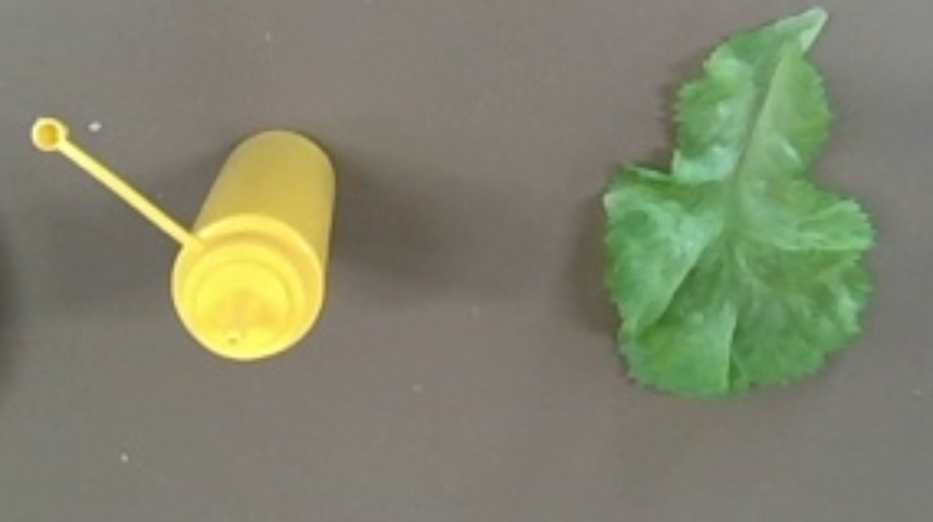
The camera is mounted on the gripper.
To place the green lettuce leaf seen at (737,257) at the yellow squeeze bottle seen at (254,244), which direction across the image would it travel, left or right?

left

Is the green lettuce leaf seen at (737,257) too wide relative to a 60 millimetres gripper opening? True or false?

true

